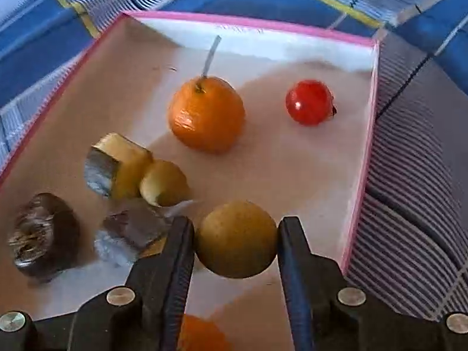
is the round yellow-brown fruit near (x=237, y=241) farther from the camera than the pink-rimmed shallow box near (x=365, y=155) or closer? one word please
closer
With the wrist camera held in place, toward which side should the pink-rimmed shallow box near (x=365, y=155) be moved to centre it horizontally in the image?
left
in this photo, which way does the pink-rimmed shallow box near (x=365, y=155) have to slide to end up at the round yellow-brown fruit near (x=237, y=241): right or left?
left
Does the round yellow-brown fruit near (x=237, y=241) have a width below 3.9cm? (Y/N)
Y
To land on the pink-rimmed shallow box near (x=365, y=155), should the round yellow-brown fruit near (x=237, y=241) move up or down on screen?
up
